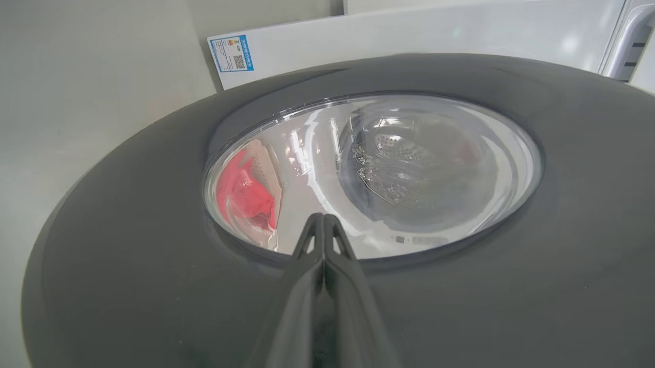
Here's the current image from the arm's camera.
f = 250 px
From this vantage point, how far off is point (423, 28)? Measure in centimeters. 34.1 centimeters
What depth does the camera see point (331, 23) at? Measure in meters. 0.357 meters
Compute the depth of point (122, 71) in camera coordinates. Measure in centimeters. 43.1 centimeters
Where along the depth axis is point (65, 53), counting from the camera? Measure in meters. 0.355 meters
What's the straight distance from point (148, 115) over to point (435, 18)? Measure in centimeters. 52.5 centimeters
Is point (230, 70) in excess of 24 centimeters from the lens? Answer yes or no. yes
